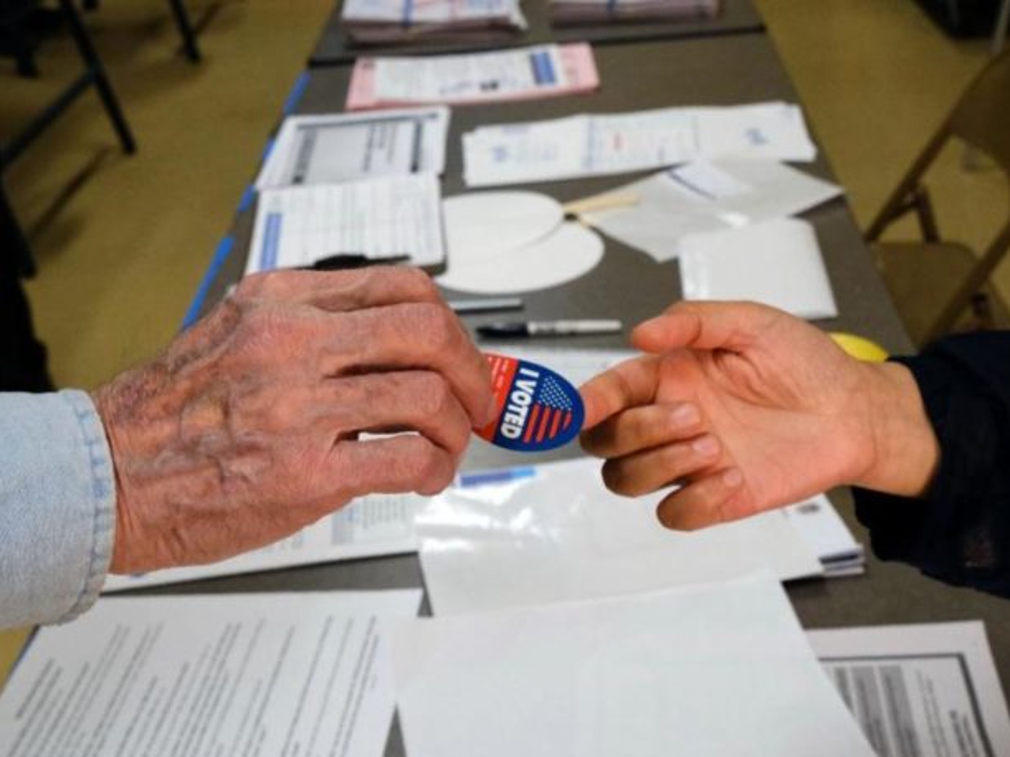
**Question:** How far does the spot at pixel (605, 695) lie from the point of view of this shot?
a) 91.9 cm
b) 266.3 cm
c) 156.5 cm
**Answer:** a)

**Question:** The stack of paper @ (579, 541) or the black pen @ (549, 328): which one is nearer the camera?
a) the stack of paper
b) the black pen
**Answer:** a)

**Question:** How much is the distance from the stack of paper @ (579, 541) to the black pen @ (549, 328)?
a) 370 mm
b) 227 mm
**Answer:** b)

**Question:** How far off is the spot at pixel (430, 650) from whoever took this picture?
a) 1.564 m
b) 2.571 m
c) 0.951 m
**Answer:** c)

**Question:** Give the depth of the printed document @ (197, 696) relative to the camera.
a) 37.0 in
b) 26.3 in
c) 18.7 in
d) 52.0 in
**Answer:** a)

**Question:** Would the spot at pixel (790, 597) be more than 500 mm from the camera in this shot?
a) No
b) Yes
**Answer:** b)

